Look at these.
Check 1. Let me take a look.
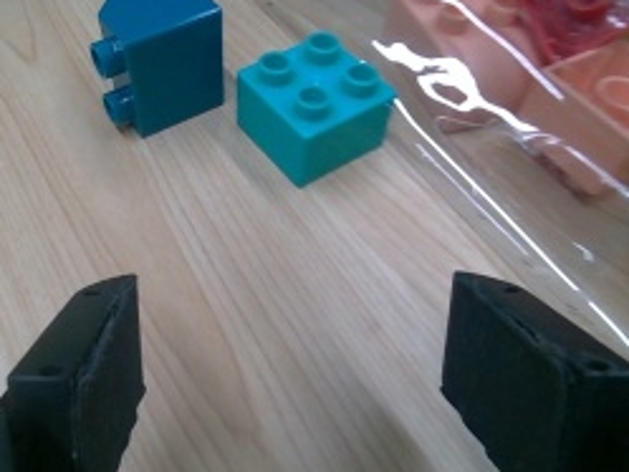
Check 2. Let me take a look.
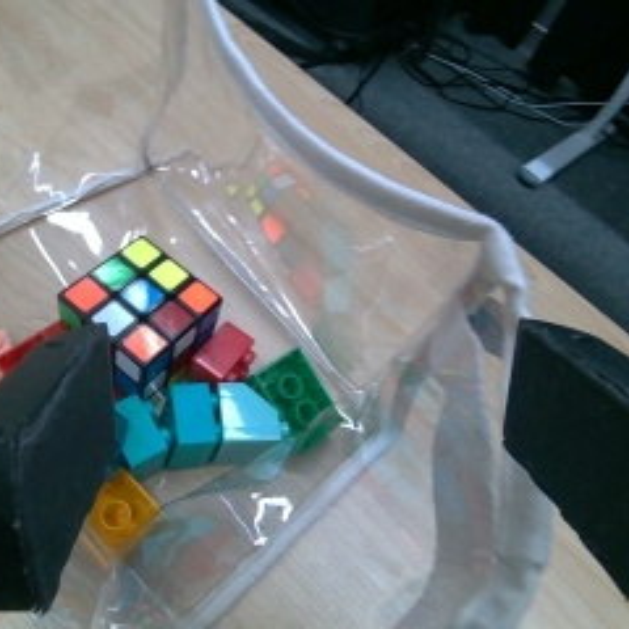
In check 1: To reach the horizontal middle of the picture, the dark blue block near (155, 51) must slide right.
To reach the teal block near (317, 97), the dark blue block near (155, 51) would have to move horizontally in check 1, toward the right.
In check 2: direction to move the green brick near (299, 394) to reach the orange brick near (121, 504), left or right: left
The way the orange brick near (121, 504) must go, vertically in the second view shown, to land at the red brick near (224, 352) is up.
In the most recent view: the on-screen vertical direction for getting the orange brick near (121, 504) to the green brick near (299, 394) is up
